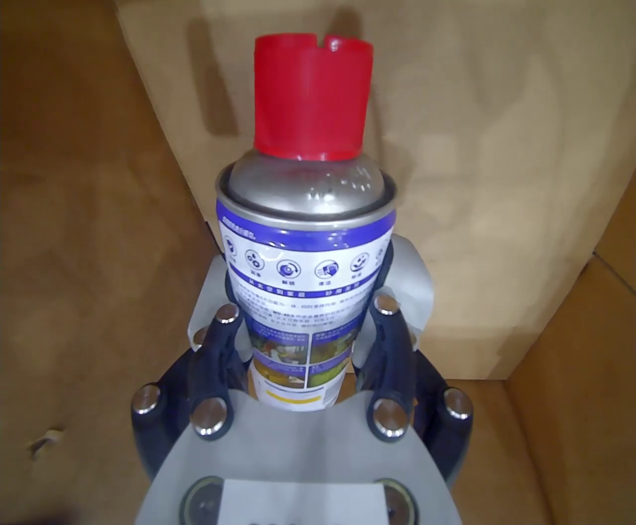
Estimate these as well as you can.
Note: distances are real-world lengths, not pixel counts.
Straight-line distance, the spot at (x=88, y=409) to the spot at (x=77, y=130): 9.4 cm.
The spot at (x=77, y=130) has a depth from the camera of 7.3 cm.
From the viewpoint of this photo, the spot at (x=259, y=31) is 8.1 cm away.
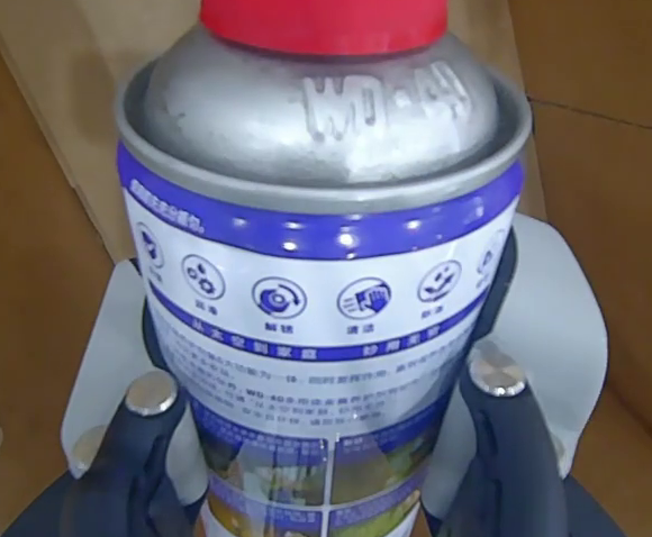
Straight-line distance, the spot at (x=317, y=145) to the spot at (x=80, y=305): 18.6 cm.
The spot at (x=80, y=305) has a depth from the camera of 21.7 cm.
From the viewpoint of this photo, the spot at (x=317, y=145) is 6.3 cm away.
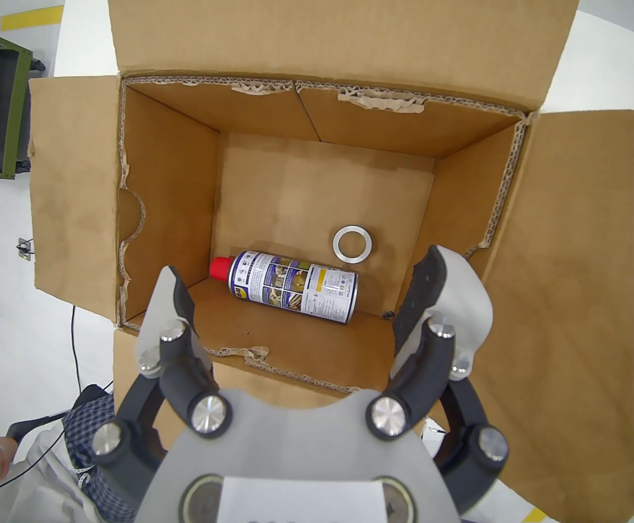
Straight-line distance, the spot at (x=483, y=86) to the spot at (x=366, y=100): 7.0 cm.
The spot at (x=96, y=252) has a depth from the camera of 21.8 cm.
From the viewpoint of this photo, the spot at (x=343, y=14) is 12.8 cm away.
